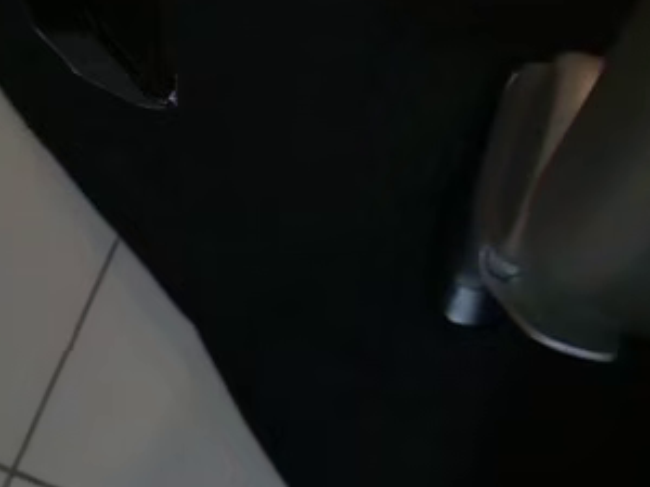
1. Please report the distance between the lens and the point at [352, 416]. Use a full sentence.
Seen from the camera, the point at [352, 416] lies at a depth of 59.2 cm.
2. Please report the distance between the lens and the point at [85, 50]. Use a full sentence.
Seen from the camera, the point at [85, 50] lies at a depth of 9.2 cm.
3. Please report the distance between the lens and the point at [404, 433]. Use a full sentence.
Seen from the camera, the point at [404, 433] lies at a depth of 58.6 cm.
